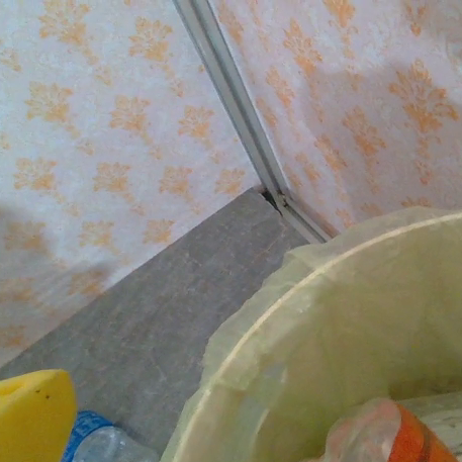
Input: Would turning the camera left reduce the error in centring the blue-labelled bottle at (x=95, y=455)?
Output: yes
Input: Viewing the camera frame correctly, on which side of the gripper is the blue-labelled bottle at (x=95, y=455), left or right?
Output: left
